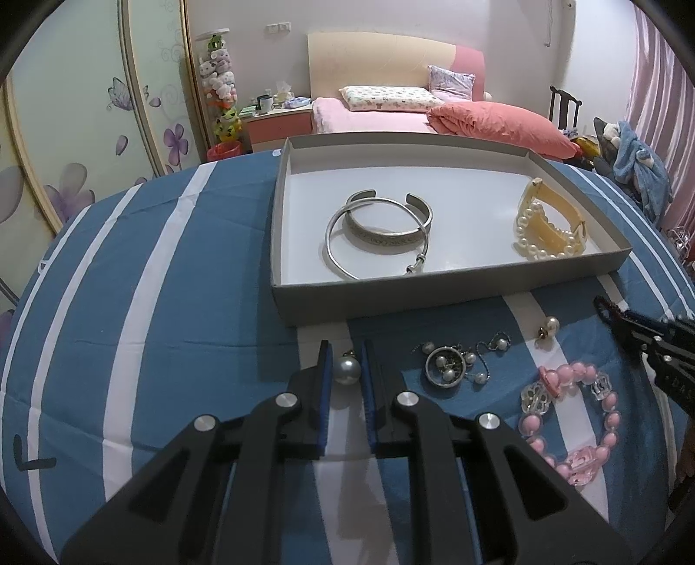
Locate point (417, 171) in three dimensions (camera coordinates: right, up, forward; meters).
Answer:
(0.075, 0.119, 0.259)

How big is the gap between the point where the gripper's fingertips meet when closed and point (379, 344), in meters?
0.02

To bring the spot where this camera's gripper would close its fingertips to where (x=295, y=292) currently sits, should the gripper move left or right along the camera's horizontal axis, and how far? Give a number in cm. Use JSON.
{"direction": "left", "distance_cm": 2.3}

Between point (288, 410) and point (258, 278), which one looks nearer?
point (288, 410)

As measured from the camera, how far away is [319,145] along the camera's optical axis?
0.25m

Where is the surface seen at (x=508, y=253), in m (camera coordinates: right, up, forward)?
(0.125, 0.023, 0.179)

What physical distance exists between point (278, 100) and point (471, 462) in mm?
2055

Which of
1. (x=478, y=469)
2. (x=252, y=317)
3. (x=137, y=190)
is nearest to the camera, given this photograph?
(x=478, y=469)

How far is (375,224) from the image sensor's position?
0.20m

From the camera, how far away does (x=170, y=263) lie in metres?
0.18

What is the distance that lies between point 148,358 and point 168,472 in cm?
11.2

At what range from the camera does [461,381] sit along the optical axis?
12.0 centimetres

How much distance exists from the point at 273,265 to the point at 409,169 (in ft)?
0.67

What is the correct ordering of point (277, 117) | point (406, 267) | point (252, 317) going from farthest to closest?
1. point (277, 117)
2. point (406, 267)
3. point (252, 317)

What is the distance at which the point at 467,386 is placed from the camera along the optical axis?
118 mm

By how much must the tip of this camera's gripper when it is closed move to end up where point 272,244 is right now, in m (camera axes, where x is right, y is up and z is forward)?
(-0.037, 0.055, 0.001)

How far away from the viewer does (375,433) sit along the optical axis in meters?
0.07

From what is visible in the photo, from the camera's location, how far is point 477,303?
15.1 cm

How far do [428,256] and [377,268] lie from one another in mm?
38

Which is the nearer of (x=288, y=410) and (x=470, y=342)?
(x=288, y=410)

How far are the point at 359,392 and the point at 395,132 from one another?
262 millimetres

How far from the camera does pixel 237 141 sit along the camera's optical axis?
5.254ft

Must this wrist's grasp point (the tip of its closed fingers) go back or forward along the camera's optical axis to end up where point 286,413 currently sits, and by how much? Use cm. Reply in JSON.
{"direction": "back", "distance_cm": 5.9}

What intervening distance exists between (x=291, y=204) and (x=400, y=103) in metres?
1.64

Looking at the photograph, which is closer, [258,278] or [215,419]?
[215,419]

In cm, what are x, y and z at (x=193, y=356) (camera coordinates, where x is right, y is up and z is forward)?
(-8.6, -4.1, 12.9)

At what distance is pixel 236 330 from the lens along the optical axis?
141mm
